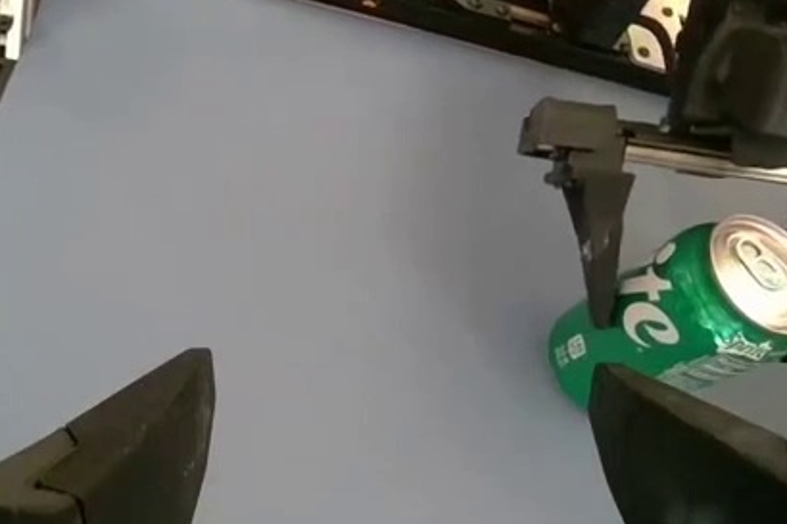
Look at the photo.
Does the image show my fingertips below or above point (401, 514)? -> Above.
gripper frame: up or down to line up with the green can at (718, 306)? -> Down.
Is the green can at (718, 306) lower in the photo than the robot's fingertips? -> No.
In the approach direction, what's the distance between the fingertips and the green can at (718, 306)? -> 14.0 cm.
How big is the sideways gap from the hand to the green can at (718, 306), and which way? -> Right: 14.1 cm.
